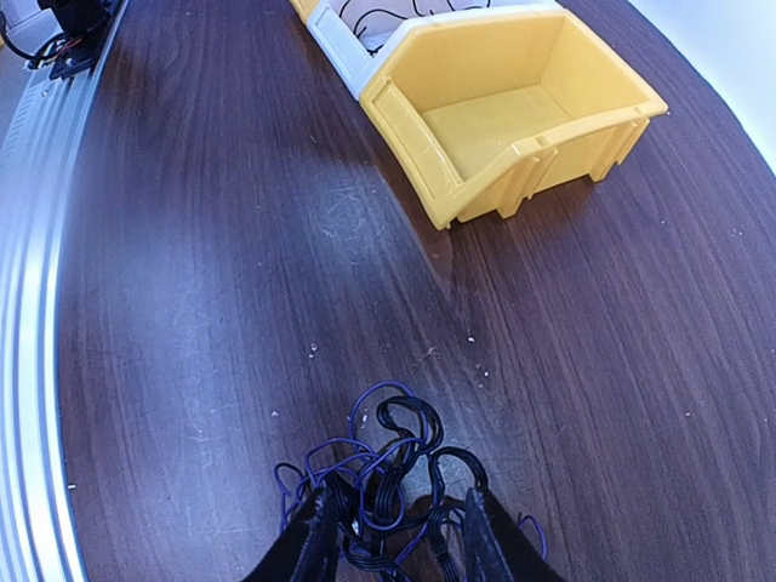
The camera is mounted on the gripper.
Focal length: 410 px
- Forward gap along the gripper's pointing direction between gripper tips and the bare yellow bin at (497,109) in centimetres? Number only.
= 27.4
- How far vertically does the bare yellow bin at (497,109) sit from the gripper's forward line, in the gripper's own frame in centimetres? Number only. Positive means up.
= +9.7
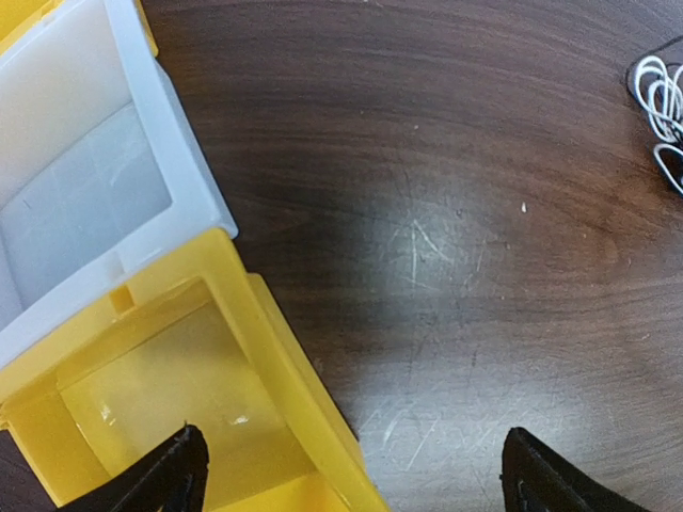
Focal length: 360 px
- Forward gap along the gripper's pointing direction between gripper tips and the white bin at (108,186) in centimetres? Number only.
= 9.8
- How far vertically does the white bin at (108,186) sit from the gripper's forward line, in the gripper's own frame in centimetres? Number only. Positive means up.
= +6.0
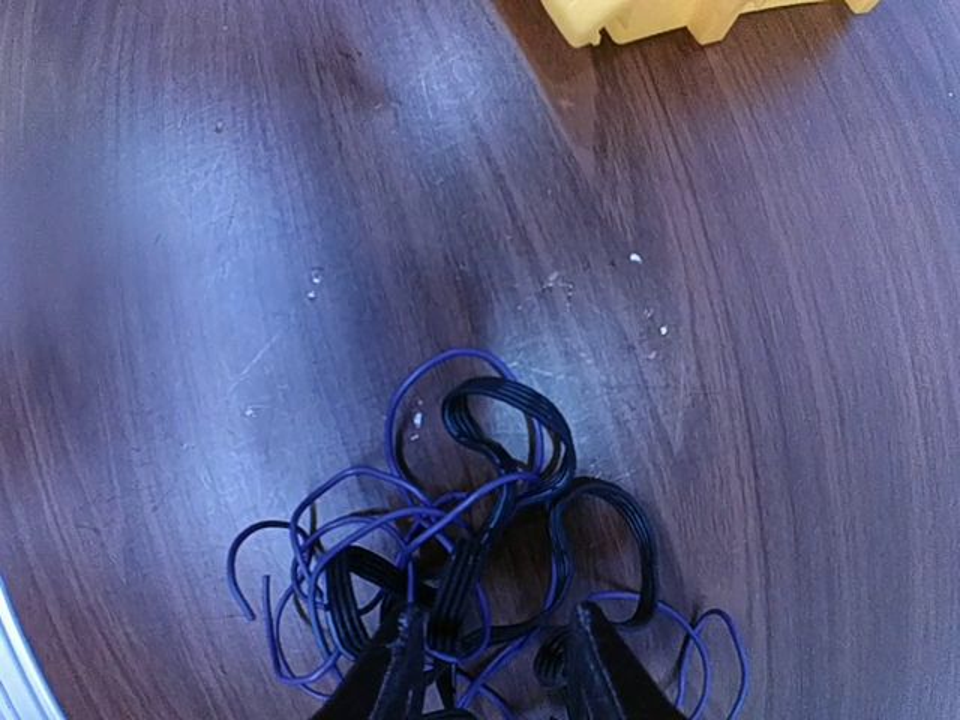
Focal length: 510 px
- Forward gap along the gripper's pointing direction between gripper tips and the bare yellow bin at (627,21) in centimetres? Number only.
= 9.2
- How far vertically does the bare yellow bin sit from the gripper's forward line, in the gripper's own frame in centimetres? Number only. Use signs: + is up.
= +12.8
